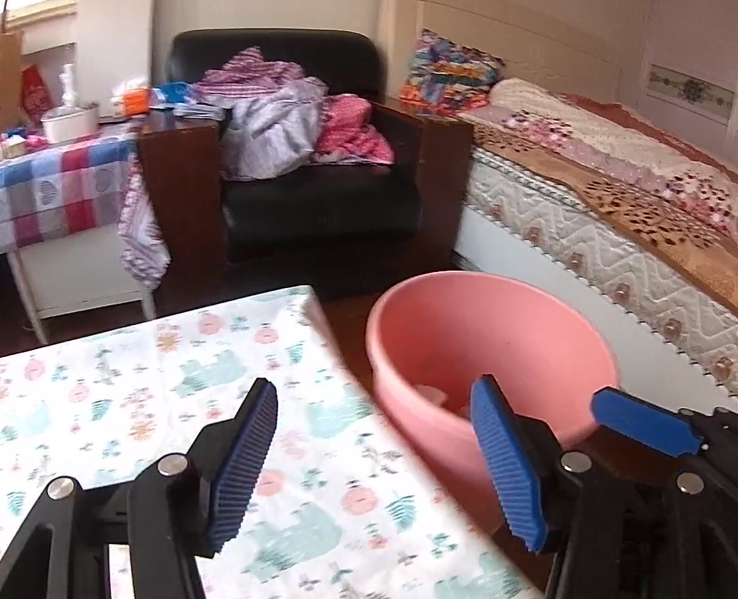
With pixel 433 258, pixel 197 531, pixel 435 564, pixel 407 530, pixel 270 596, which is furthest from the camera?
pixel 433 258

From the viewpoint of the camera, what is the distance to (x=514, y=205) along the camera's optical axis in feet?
3.65

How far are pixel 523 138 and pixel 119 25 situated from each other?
1.48m

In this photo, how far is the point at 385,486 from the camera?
25.9 centimetres

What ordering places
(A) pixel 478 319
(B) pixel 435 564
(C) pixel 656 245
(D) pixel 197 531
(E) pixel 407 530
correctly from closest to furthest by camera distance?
1. (D) pixel 197 531
2. (B) pixel 435 564
3. (E) pixel 407 530
4. (A) pixel 478 319
5. (C) pixel 656 245

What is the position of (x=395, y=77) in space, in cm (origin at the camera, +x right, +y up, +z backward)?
(10.8, 91.9, -151.5)

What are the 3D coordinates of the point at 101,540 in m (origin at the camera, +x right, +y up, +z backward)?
(-0.058, -0.053, -0.063)

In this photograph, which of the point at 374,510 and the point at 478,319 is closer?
the point at 374,510

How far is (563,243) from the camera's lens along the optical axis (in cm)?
98.4

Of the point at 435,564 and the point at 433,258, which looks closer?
the point at 435,564

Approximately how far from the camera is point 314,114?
1.09 metres

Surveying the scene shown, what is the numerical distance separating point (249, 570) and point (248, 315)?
0.801 feet

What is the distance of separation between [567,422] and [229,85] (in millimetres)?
1327

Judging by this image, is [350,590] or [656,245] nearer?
[350,590]

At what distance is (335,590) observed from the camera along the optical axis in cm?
19.7

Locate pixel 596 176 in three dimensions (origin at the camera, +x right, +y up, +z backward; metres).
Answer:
(0.644, 0.345, -0.992)

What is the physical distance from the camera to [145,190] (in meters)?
0.81

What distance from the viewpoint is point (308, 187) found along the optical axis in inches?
41.43

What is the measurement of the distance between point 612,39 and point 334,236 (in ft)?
8.37

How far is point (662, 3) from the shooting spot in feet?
6.21

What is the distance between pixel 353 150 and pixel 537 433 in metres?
1.22

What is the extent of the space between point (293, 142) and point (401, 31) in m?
0.85

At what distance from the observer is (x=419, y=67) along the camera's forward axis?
147.3 cm
